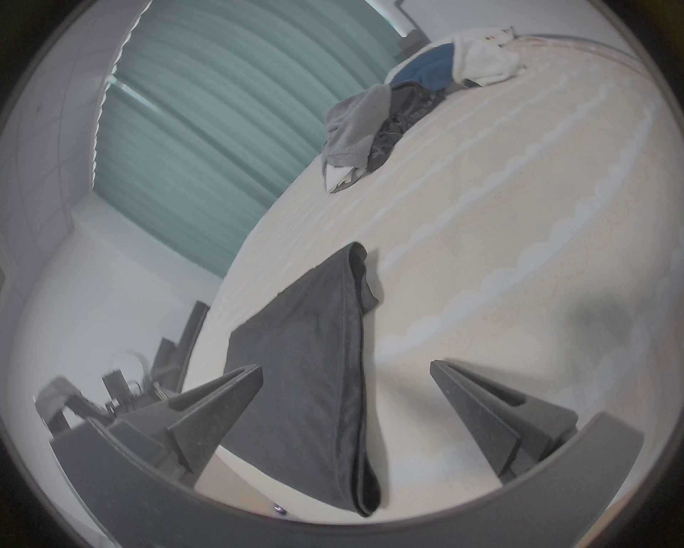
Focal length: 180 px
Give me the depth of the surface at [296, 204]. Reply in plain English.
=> 0.63 m, roughly.
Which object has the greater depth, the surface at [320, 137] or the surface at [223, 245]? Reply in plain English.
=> The more distant is the surface at [223, 245].
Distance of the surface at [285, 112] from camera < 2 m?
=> yes
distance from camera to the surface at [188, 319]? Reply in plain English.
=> It's 2.11 m away.
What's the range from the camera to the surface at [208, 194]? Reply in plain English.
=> I'd estimate 1.54 m.
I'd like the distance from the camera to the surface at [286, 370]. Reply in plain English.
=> Estimated at 0.17 m.
